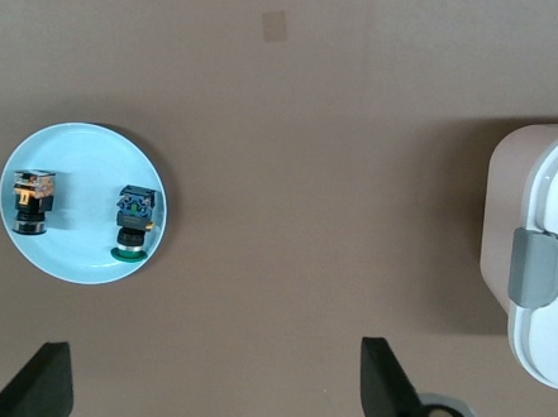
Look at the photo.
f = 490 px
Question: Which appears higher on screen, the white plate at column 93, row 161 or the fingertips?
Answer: The white plate at column 93, row 161.

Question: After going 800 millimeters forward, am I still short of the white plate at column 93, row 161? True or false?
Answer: False.

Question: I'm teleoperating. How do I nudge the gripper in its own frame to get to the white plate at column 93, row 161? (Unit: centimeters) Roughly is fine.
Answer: 16 centimeters left, 4 centimeters up, 37 centimeters forward.

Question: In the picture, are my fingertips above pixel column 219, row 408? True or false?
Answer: True.

